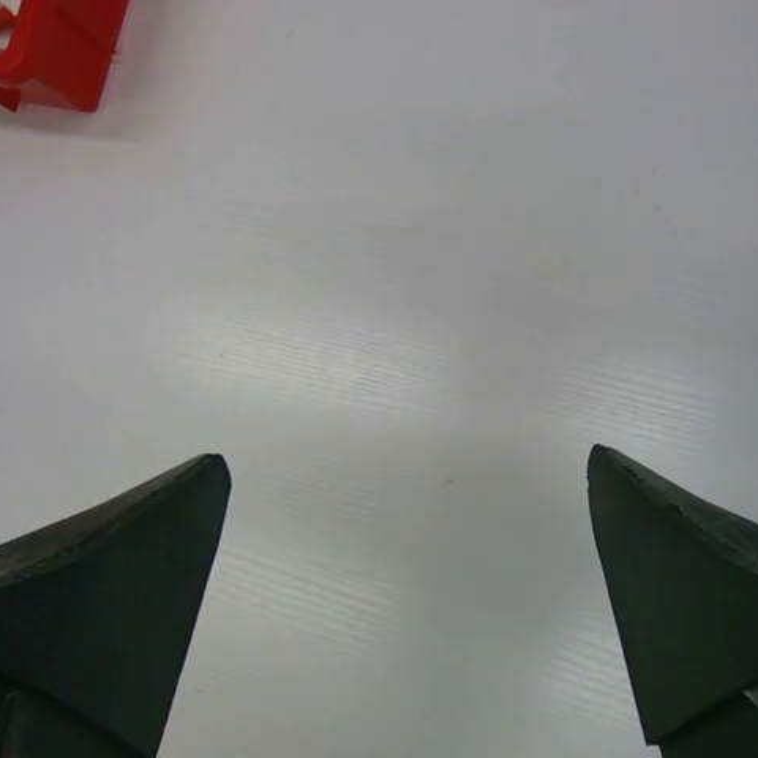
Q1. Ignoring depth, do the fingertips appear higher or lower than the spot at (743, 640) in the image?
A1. Higher.

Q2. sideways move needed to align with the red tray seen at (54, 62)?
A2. Left by 9 in.

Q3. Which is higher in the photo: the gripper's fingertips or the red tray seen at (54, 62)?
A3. The red tray seen at (54, 62).

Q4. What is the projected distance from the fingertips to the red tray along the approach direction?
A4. Approximately 13 in.

